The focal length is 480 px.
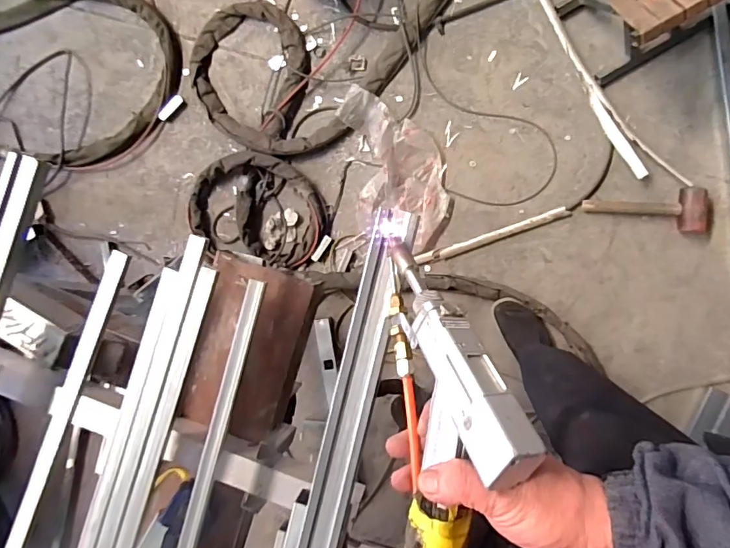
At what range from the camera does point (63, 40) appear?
140.2 cm

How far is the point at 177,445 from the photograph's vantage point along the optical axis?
2.168ft

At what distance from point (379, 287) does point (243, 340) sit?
0.176 metres

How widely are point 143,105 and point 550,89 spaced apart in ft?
3.652

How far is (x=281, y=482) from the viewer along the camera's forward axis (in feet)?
2.085

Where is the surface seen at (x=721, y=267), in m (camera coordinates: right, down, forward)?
(0.883, -0.017, 1.139)

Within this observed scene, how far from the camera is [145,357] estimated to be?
578mm

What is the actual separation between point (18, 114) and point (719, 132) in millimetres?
1905

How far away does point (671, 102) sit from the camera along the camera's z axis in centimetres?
111.9

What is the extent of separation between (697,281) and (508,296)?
1.536 ft

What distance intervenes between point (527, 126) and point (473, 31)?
0.299 meters

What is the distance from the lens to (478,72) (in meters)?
1.238

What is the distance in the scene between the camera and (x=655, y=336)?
3.929ft

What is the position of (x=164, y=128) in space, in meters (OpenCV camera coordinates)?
(-0.565, -0.414, 1.363)

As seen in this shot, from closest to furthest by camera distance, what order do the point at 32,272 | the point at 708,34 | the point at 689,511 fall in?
the point at 689,511 → the point at 708,34 → the point at 32,272

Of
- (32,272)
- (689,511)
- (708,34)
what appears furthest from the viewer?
(32,272)

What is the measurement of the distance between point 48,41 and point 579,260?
1633 mm

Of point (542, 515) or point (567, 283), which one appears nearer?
point (542, 515)

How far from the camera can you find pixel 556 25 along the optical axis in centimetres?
115.6

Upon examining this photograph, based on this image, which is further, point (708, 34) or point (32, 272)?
point (32, 272)

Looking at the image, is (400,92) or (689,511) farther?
(400,92)

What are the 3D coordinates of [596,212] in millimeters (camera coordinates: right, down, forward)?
(596, -159, 1190)

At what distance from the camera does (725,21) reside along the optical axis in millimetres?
1072
